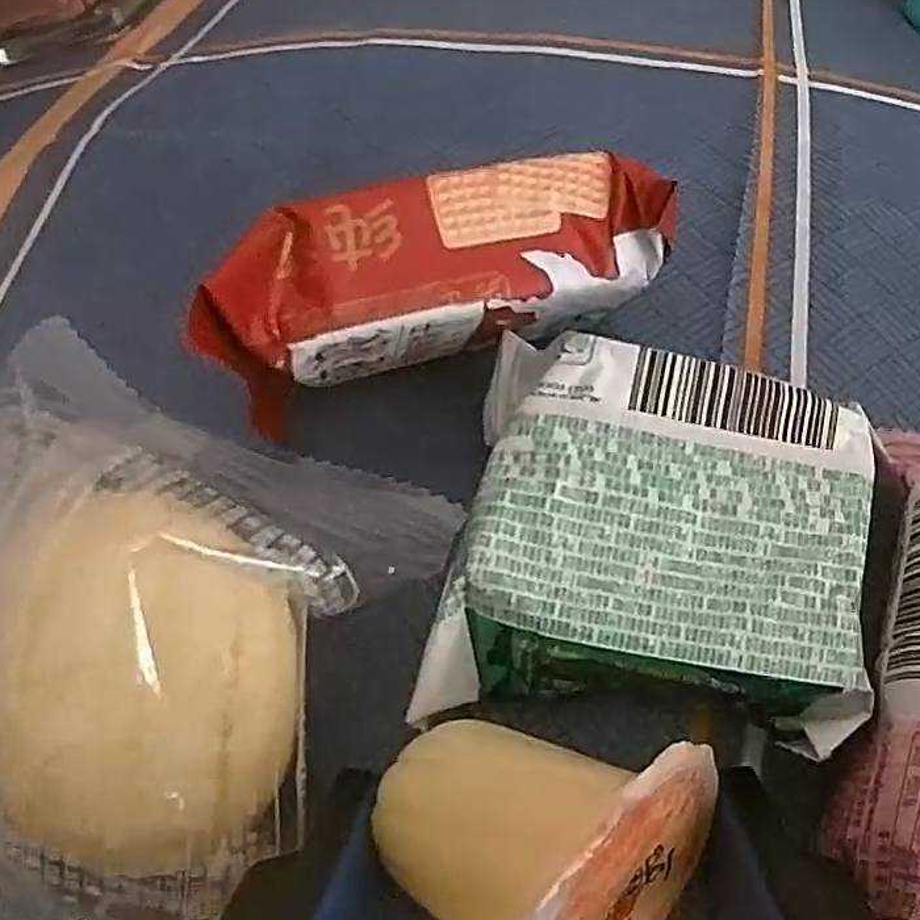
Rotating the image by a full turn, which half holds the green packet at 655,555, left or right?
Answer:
Right.
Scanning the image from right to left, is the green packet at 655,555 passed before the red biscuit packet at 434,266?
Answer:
Yes.
